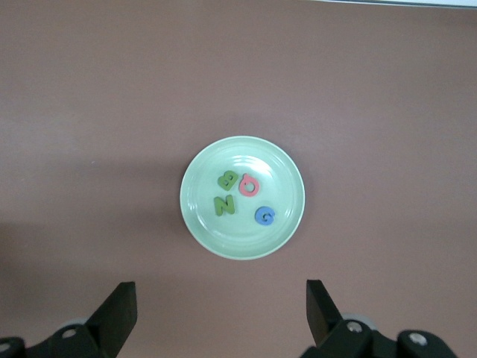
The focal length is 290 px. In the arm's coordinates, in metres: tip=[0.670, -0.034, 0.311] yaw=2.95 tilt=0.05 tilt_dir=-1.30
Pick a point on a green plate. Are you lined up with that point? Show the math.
Green plate: pixel (222, 219)
Going straight down, the gripper lands at: (235, 201)
Offset right in the picture: about -0.023 m
Offset up in the picture: about -0.030 m
Picture right, in the arm's axes = (cos(yaw), sin(yaw)) = (cos(2.95), sin(2.95)) = (-0.982, 0.190)
Picture up, in the arm's axes = (-sin(yaw), cos(yaw)) = (-0.190, -0.982)
Move = offset right * picture right + offset up * picture up = -0.023 * (-0.982, 0.190) + (-0.030) * (-0.190, -0.982) = (0.028, 0.025) m
New position = tip + move = (0.670, -0.034) + (0.028, 0.025) = (0.698, -0.009) m
Distance to move = sqrt(0.028^2 + 0.025^2) = 0.038 m
Lined up (within 0.02 m)? 0.038 >= 0.02, so no
